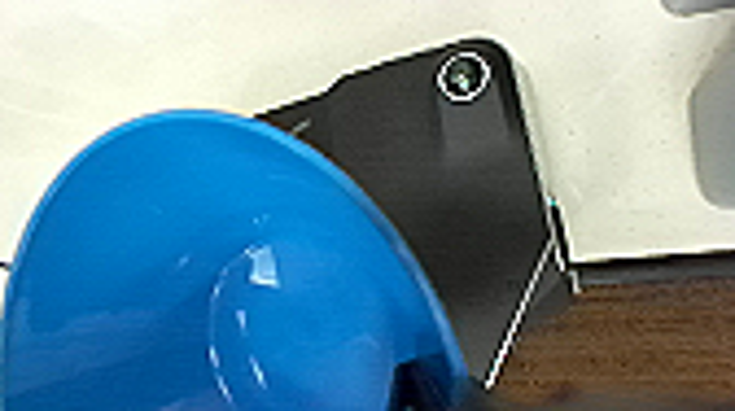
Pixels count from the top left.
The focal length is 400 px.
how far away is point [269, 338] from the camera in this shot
about 7.2 in
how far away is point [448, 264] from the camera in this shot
about 16.5 in
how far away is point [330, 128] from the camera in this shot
about 19.9 in
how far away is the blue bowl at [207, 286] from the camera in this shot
about 7.6 in
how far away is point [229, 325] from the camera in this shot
about 7.5 in
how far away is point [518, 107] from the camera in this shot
about 16.5 in
